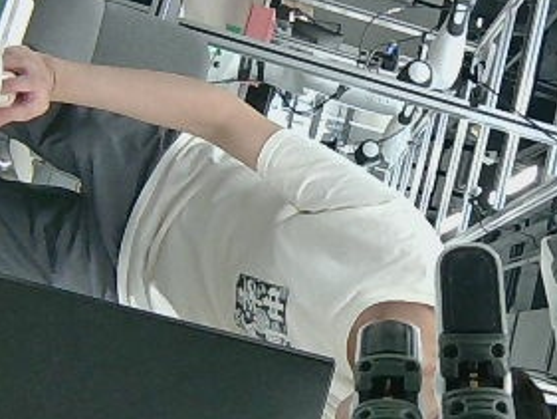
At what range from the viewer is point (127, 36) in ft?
6.56

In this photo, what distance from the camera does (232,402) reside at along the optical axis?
0.55m

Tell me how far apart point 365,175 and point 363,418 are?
110.4cm

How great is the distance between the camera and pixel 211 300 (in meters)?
1.37

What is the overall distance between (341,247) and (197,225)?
247 millimetres

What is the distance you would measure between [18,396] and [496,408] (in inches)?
15.74

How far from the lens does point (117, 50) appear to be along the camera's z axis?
2.00 meters

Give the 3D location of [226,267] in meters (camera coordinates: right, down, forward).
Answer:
(-0.073, 0.083, 1.353)

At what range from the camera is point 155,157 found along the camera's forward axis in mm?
1429

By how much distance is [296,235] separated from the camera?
1.29m

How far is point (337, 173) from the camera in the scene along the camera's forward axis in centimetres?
129.5

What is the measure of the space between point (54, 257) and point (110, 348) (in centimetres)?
94.4

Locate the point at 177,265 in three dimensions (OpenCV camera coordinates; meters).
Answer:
(-0.148, 0.083, 1.403)

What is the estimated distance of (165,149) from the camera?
1.44 meters

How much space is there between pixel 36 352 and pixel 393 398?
376 millimetres

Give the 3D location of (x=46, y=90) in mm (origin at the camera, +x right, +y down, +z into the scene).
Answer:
(-263, -136, 1111)

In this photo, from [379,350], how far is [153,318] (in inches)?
13.18

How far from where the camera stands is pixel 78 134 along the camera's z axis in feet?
4.58
